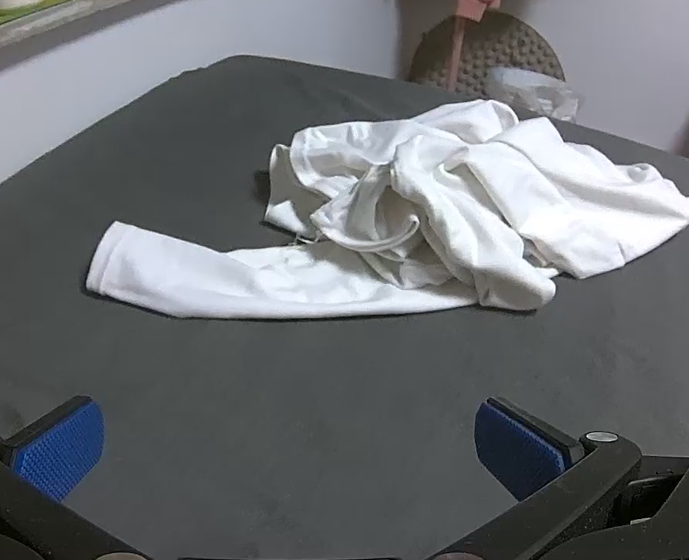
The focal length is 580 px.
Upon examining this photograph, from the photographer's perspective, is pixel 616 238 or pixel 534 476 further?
pixel 616 238

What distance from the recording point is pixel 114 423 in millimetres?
318

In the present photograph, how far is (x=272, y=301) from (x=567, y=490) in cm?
33.6

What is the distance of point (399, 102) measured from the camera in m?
0.718

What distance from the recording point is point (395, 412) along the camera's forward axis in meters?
0.350

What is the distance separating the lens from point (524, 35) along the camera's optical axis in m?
1.643

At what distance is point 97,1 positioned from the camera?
1.658ft

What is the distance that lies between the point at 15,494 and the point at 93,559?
0.065 feet

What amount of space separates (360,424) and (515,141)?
0.280 metres

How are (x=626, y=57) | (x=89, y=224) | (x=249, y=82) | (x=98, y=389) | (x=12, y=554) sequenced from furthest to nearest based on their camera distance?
(x=626, y=57), (x=249, y=82), (x=89, y=224), (x=98, y=389), (x=12, y=554)

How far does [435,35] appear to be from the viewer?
167.1 centimetres

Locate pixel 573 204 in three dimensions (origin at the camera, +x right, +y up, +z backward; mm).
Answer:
(202, 66, -485)

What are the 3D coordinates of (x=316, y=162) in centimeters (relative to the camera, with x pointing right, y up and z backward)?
(-2.3, 9.7, -47.6)

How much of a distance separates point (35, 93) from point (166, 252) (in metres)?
0.266

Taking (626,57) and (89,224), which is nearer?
(89,224)

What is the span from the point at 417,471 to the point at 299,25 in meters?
0.949

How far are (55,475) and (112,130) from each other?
0.582m

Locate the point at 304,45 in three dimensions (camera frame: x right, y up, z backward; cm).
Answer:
(-7.5, 46.6, -109.4)

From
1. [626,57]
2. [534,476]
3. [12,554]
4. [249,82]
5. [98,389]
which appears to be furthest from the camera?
[626,57]

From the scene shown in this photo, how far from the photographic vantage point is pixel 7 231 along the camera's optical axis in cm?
44.7

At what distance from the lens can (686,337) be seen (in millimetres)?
419

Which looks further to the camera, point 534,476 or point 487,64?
point 487,64

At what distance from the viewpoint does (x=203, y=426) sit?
32.7 cm
